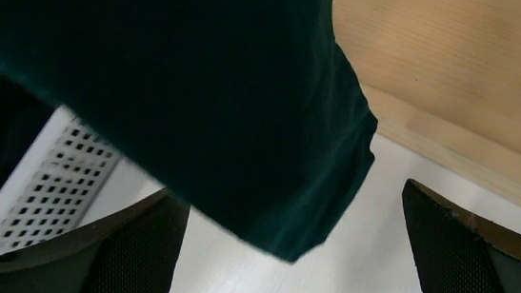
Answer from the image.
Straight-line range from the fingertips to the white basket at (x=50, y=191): 264 mm.
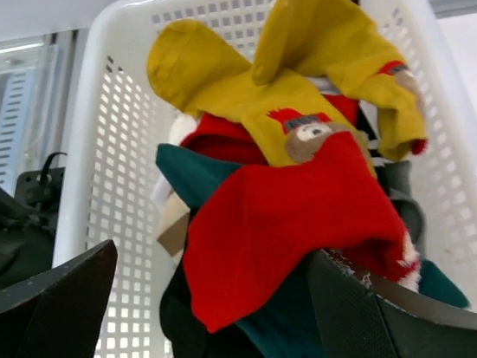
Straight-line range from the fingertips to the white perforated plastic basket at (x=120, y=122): 187 mm.
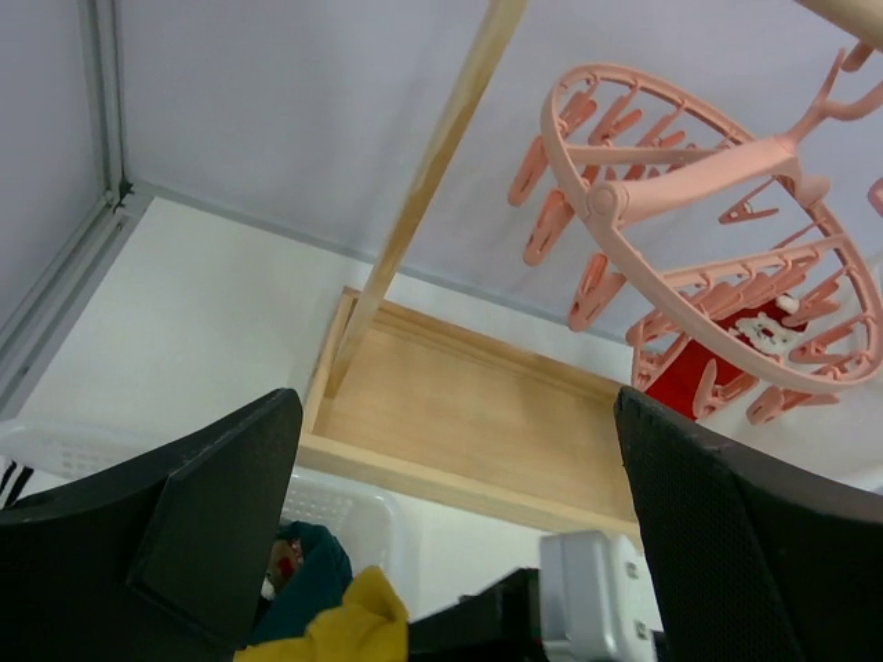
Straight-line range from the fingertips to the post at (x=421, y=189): 304 mm.
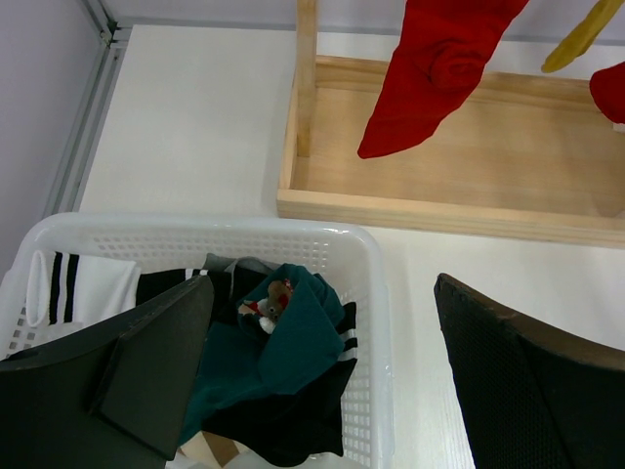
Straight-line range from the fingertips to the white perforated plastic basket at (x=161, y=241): 293 mm.
